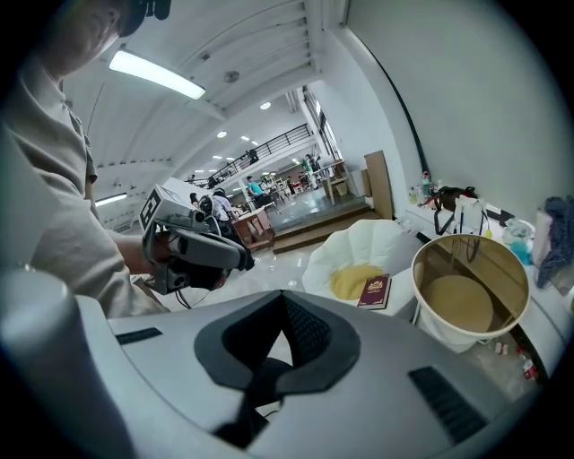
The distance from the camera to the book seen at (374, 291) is 0.7 m.
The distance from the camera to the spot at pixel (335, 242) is 1.2 m.
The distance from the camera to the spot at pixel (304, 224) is 2.4 m.
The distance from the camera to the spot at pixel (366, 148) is 1.7 m.
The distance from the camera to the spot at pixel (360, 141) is 1.8 m.
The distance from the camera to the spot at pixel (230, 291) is 1.8 m.
